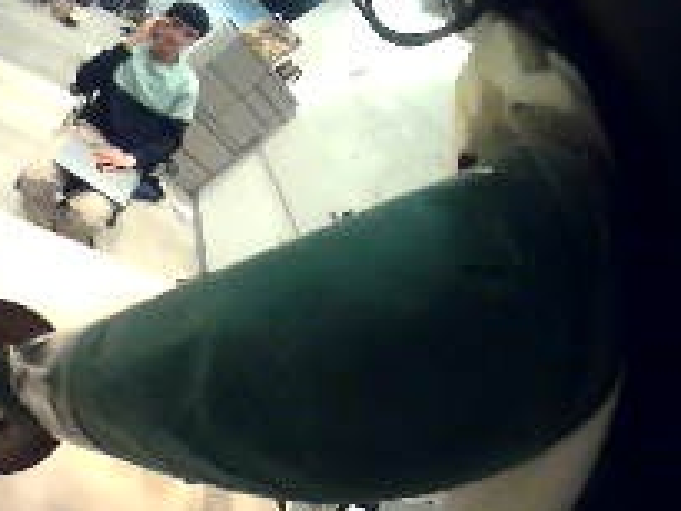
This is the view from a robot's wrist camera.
Is the spot at pixel [343, 194] further away from the camera than the spot at pixel [230, 184]?
Answer: nope
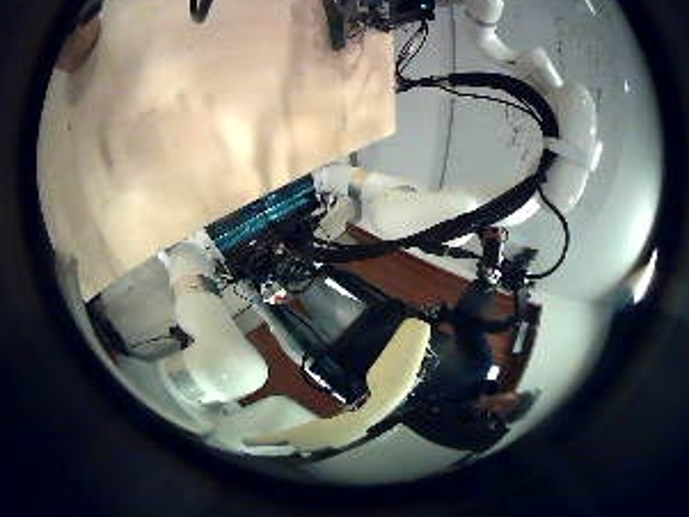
Is the spot at pixel [339, 273] further away from the camera than the spot at pixel [225, 156]?
Answer: yep
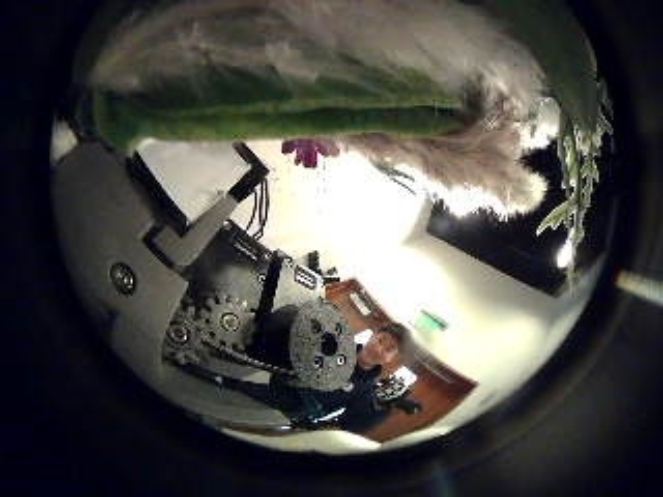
Is the spot at pixel [301, 253] further away from the camera than the spot at pixel [338, 266]?
Answer: nope
